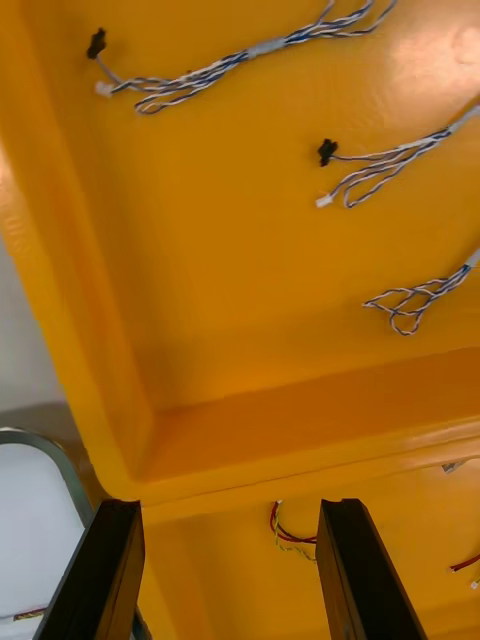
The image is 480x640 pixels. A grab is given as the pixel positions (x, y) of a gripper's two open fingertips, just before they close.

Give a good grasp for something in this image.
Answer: [[75, 33], [126, 64]]

